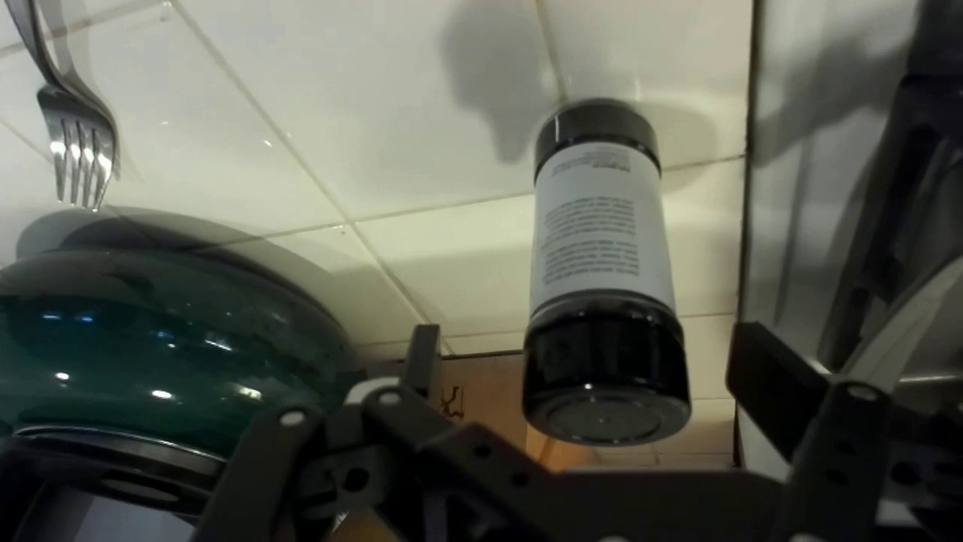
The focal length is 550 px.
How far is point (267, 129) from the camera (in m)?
0.22
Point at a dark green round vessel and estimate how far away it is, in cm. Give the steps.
Position in the image: (159, 343)
Edges: (166, 441), (187, 254)
Apparent size = sqrt((187 - 166)^2 + (441 - 254)^2) = 188 px
Real size: about 8.9 cm
Depth = focal length * real size / apparent size = 550 * 8.9 / 188 = 26.0 cm
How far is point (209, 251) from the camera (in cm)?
29.1
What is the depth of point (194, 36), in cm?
18.7
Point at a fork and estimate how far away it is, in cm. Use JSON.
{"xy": [81, 130], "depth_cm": 21.8}
